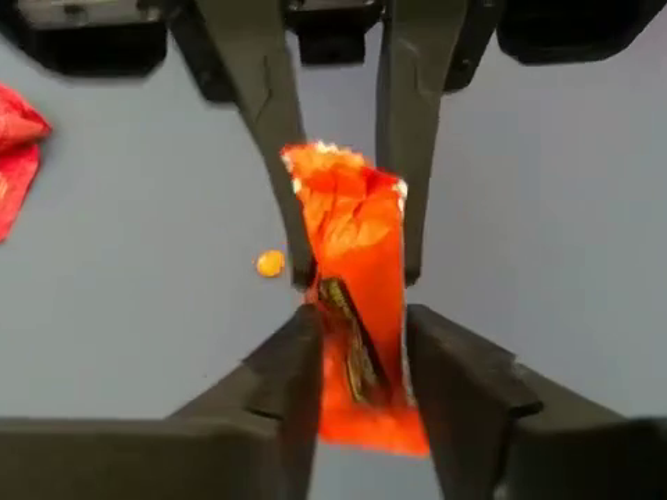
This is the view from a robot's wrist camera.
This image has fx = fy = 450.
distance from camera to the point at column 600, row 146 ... 28 cm.
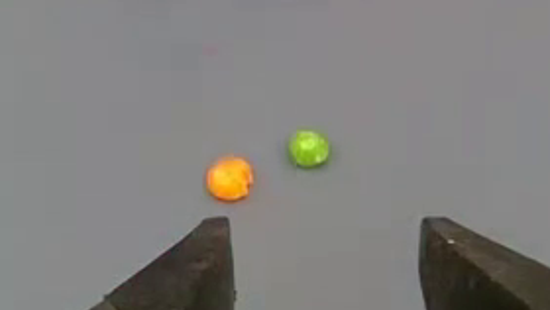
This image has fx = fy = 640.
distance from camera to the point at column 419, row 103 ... 25 cm.
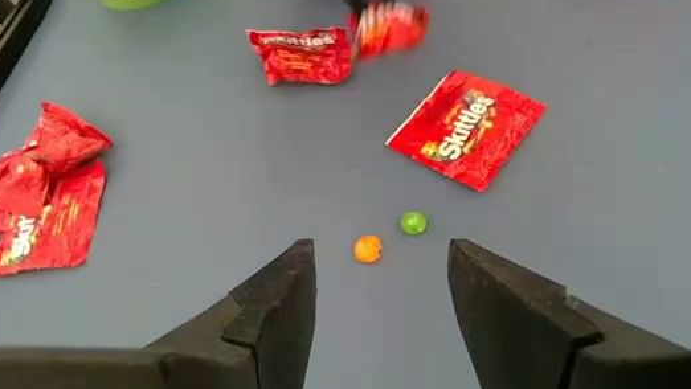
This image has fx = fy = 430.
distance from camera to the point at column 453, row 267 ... 10 cm.
